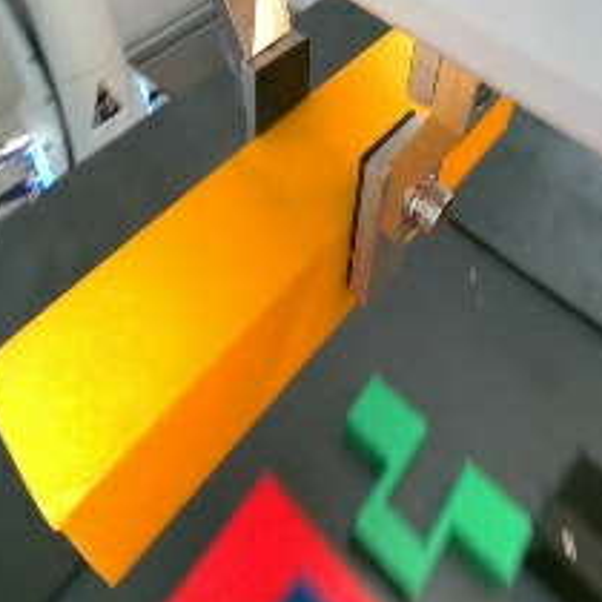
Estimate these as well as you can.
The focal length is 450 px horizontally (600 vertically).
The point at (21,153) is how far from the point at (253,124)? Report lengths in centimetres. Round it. About 51 centimeters.
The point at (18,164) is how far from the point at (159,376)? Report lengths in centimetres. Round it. About 55 centimeters.
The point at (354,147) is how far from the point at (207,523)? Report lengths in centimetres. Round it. About 32 centimeters.
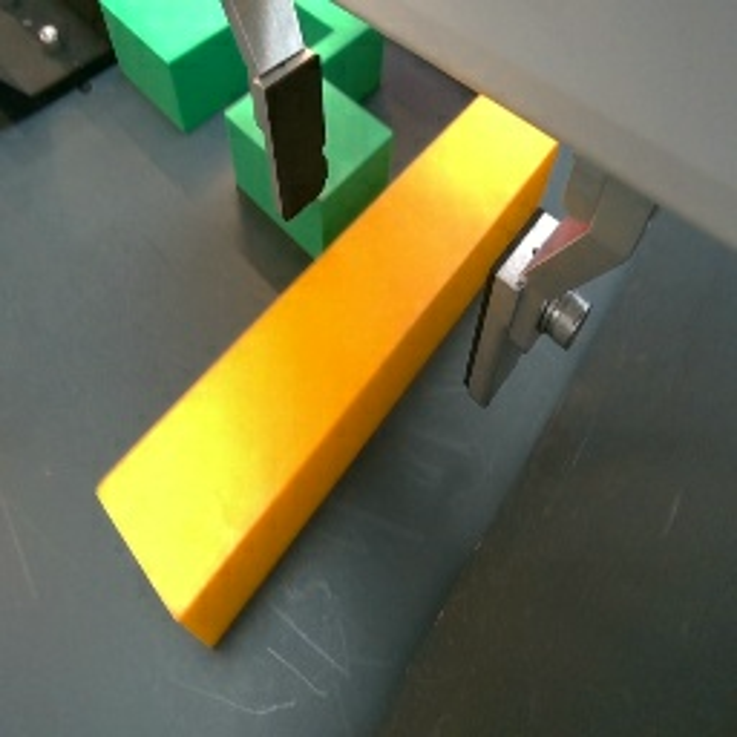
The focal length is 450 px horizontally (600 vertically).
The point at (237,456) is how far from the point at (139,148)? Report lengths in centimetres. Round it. About 17 centimeters.
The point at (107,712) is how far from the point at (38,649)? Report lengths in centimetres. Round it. About 3 centimeters.
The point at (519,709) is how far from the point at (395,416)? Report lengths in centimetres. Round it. About 9 centimeters.
